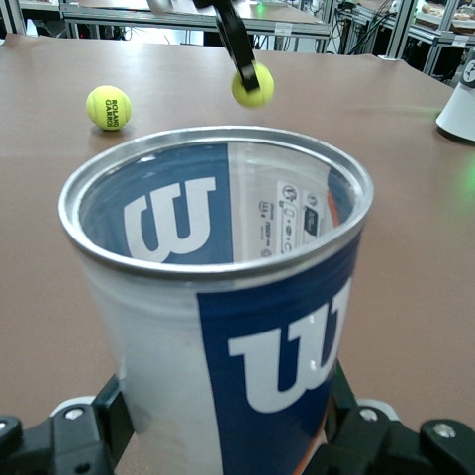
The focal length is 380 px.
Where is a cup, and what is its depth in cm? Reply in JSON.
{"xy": [217, 235], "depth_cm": 15.4}
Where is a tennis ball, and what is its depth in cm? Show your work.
Location: (109, 109)
Edge pixels: (94, 122), (123, 93)
Apparent span = √((123 − 94)² + (122 − 93)²) = 41 px
Real span ≈ 6.3 cm
Distance from the camera = focal length × real span / apparent span = 380 × 6.3 / 41 = 58.4 cm
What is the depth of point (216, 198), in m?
0.148
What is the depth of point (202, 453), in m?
0.112
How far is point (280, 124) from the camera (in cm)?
71.9
